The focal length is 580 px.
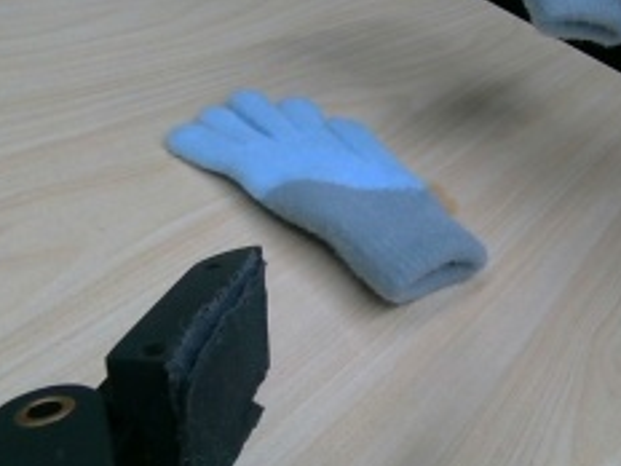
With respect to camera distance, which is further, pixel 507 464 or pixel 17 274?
pixel 17 274

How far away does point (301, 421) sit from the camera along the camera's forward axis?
6.62 inches

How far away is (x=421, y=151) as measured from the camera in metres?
0.29

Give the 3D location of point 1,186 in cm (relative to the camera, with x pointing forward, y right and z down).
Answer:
(21.8, -10.4, -1.6)

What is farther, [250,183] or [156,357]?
[250,183]

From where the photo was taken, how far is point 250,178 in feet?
0.75

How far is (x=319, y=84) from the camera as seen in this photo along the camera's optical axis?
12.43 inches

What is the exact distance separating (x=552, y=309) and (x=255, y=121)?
5.88 inches

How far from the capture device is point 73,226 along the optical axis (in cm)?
21.0

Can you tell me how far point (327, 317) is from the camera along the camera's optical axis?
0.651 ft

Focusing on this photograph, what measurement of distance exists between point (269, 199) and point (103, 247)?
58 mm

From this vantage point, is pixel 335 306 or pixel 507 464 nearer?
pixel 507 464

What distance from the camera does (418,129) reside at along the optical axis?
0.986 ft

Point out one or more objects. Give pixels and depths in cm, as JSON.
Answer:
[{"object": "tabletop", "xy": [12, 89], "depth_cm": 26.0}, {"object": "grey cuff", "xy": [327, 191], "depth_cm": 21.9}]

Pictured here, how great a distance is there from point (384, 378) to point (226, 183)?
10.4 cm

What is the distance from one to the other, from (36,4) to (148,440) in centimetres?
30.2

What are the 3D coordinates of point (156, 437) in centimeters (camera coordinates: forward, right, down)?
(7.1, -1.8, 2.4)

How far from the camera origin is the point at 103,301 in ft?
0.62
